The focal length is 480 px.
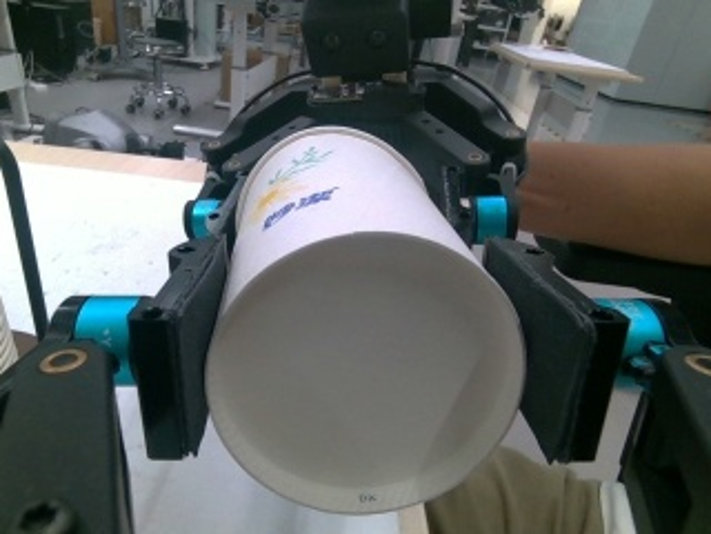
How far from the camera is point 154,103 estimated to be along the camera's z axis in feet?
10.537

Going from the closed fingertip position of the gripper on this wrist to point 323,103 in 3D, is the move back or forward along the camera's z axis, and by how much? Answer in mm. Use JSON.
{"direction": "forward", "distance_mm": 87}

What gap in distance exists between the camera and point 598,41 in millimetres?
4311

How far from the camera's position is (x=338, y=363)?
80 millimetres

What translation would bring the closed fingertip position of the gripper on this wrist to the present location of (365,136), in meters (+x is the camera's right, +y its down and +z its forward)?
(0.004, -0.048, 0.037)

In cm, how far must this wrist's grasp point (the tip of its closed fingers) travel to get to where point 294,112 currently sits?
12.4

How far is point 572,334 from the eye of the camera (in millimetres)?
75

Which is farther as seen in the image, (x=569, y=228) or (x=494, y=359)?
(x=569, y=228)

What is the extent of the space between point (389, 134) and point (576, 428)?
0.486 ft

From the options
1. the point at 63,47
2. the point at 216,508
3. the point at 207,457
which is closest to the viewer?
the point at 216,508

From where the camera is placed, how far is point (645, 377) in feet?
0.241

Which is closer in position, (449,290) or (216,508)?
(449,290)

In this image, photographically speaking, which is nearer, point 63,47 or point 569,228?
point 569,228

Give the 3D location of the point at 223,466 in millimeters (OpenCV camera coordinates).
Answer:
(-62, 93, 220)

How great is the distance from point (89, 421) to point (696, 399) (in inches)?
2.90

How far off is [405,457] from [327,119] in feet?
0.502

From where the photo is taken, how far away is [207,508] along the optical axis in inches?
7.88

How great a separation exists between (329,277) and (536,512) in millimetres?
312

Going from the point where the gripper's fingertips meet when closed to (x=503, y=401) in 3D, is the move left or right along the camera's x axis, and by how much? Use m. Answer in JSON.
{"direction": "right", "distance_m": 0.026}

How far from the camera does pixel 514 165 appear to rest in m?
0.184

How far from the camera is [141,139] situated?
6.534ft

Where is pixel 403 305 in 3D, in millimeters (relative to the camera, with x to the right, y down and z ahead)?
(7, 6, 77)

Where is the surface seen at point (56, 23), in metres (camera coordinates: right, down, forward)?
(-2.114, -1.725, 3.204)

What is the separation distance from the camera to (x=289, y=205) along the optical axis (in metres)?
0.092

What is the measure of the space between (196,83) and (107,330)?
418.5 centimetres

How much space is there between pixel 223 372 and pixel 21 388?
1.18 inches

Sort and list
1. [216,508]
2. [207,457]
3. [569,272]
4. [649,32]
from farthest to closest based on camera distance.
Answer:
[649,32] → [569,272] → [207,457] → [216,508]
